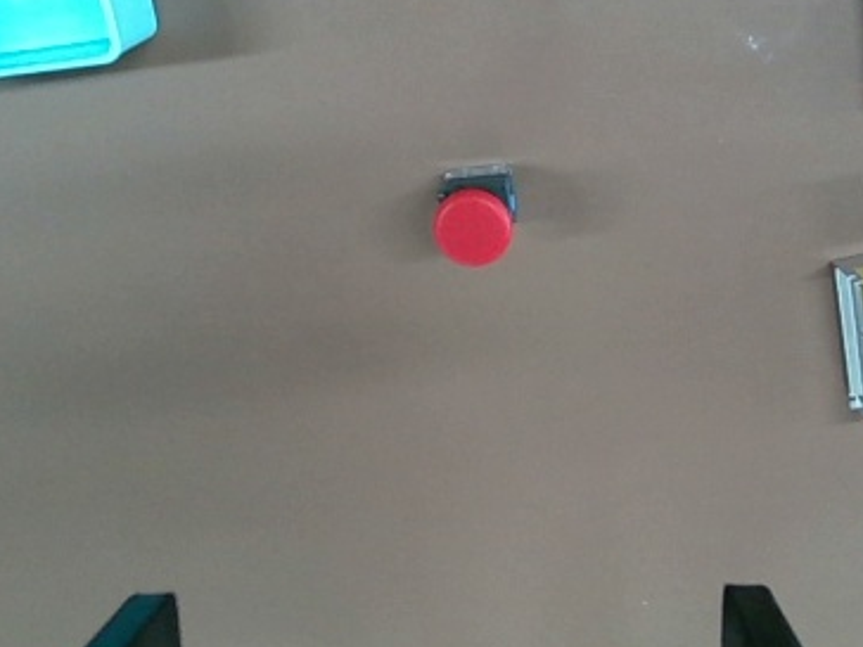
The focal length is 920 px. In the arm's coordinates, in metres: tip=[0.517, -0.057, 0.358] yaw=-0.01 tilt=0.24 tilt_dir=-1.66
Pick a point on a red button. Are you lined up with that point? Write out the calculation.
Red button: pixel (472, 219)
Going straight down, the gripper lands at: (505, 179)
Error right in the image ≈ -0.015 m
Error up in the image ≈ -0.009 m
Image right, in the arm's axes = (cos(yaw), sin(yaw)) = (cos(-0.01), sin(-0.01)) = (1.000, -0.010)
Image up, in the arm's axes = (-sin(yaw), cos(yaw)) = (0.010, 1.000)
Move = error right × image right + error up × image up = -0.015 × (1.000, -0.010) + (-0.009) × (0.010, 1.000) = (-0.015, -0.009) m
New position = tip + move = (0.517, -0.057) + (-0.015, -0.009) = (0.502, -0.066) m
Distance to move = √((-0.015)² + (-0.009)²) = 0.017 m
Lined up (within 0.02 m)? 0.017 < 0.02, so yes
